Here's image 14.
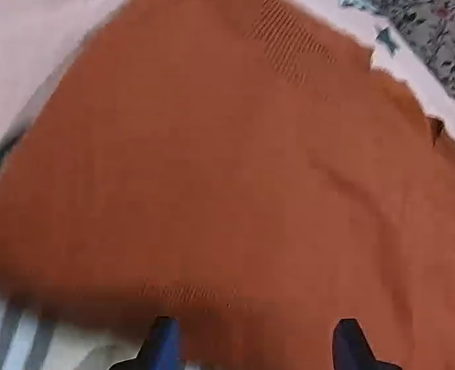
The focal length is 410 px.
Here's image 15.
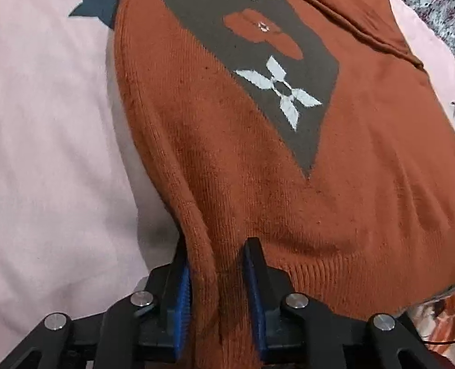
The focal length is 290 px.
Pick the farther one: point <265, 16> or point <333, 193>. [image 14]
Point <265, 16>
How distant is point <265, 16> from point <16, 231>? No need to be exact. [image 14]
Around 9in
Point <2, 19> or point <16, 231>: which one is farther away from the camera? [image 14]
Point <2, 19>
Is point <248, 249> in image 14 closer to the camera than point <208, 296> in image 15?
Nope
